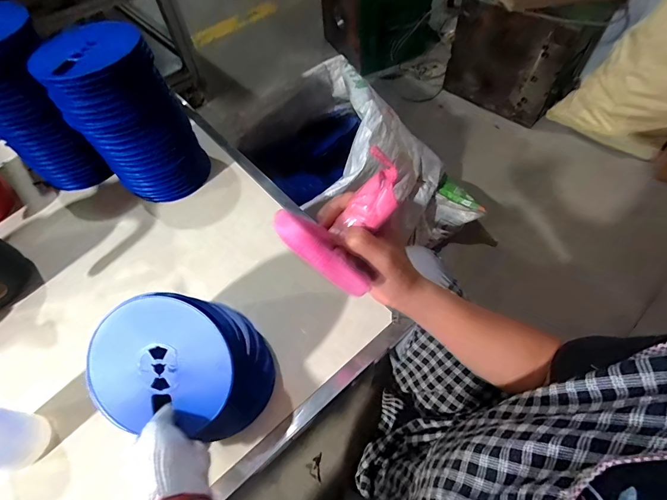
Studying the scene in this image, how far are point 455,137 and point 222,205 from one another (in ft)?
3.762

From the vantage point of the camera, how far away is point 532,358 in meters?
0.392

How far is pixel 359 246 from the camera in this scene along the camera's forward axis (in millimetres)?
324

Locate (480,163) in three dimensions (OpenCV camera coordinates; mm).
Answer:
(640, -380, 1503)

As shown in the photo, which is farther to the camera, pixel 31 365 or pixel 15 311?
pixel 15 311

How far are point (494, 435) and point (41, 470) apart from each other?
590 mm

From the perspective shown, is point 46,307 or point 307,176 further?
point 307,176

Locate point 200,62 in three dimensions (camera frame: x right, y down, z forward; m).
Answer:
(-0.645, -0.910, 1.664)

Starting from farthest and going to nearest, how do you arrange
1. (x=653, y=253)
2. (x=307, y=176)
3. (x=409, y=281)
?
(x=653, y=253), (x=307, y=176), (x=409, y=281)

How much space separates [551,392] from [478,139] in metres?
1.351

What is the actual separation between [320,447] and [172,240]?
2.067ft

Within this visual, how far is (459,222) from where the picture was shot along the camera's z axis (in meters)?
1.133

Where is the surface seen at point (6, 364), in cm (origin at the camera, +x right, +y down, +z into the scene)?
(-52.6, 18.5, 55.4)

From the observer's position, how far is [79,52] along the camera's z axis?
55.9 centimetres

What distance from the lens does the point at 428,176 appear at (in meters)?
1.139

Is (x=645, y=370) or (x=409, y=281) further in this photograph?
(x=409, y=281)

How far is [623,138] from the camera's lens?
1.300 metres

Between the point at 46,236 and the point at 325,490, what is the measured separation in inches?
32.54

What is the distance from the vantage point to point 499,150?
1434mm

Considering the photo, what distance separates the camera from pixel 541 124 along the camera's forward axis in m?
1.528

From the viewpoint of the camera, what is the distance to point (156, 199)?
73.9cm

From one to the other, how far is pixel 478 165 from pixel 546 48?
18.35 inches

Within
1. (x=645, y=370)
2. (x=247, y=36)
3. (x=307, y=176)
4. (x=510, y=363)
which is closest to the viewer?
(x=645, y=370)
